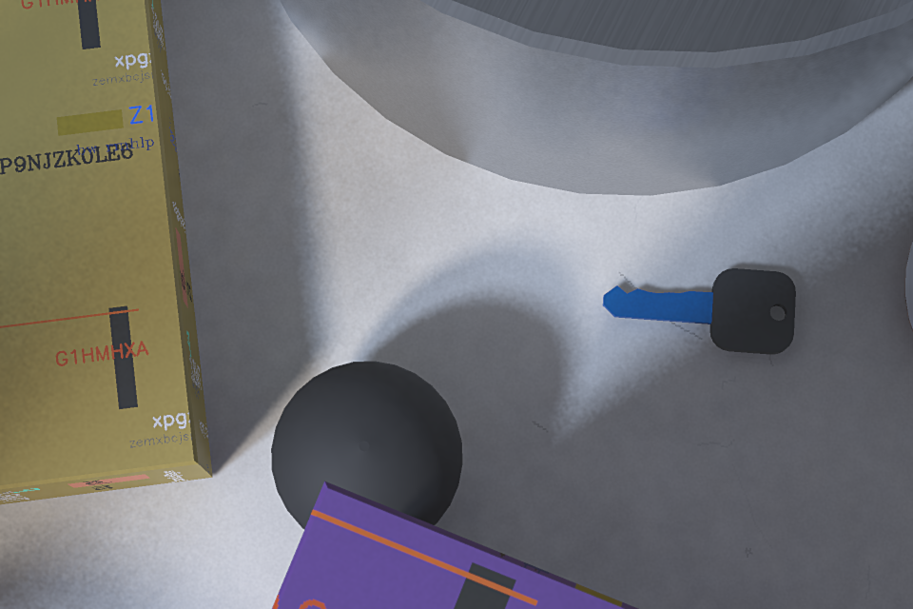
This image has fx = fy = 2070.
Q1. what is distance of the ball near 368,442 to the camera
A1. Relative to the camera, the ball near 368,442 sits at a depth of 441mm.

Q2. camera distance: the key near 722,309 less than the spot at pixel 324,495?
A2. nope

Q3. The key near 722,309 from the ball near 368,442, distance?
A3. A straight line from the key near 722,309 to the ball near 368,442 would be 98mm long.

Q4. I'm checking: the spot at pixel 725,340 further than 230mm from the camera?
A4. yep

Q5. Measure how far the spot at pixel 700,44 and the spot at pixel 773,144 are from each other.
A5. Taking depth into account, the spot at pixel 700,44 and the spot at pixel 773,144 are 45mm apart.

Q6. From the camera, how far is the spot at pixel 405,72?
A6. From the viewpoint of this photo, the spot at pixel 405,72 is 443mm away.

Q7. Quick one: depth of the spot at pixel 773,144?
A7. The estimated depth of the spot at pixel 773,144 from the camera is 464mm.

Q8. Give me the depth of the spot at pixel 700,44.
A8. From the lens, the spot at pixel 700,44 is about 499mm away.

